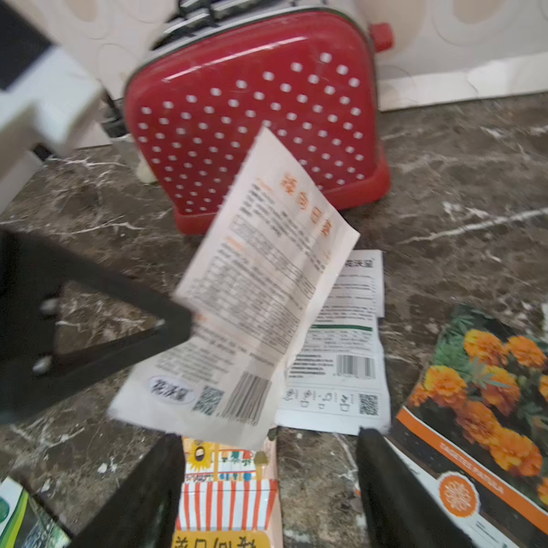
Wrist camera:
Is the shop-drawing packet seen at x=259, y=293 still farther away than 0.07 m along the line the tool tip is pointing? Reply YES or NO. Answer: YES
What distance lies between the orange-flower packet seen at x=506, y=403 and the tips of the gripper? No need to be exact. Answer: 0.22 m
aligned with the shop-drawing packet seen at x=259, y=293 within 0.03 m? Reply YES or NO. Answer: YES
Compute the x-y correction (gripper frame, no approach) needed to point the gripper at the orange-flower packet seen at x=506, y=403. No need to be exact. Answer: right: 0.18 m / down: 0.10 m
